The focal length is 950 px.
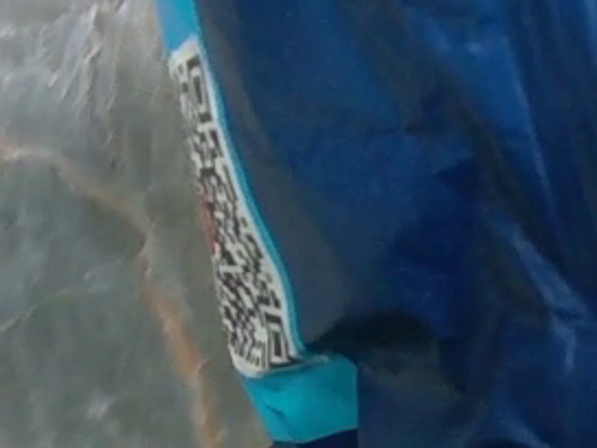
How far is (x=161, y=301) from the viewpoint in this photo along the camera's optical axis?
24.3 centimetres

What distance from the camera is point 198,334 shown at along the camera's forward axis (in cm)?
24.7

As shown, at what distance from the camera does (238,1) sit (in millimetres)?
69

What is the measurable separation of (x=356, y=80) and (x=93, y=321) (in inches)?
6.99

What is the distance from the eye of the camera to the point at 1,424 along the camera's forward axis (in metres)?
0.215

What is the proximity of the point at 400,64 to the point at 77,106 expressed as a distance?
18.8 centimetres

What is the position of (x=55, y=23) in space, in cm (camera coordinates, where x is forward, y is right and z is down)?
(24.1, -5.5, -4.7)

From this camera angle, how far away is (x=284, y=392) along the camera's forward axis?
8.5 centimetres

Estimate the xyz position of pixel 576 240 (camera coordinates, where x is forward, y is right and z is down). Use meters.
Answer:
(0.057, 0.017, 0.001)

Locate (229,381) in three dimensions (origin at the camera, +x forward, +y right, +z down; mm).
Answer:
(250, -17, 41)

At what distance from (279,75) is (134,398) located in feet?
0.579

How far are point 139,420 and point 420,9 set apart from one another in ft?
0.624

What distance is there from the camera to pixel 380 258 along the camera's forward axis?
0.065 metres

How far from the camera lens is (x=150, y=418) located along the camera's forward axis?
0.771 feet

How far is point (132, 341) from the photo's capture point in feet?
0.776

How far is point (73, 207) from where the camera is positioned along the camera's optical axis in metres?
0.234
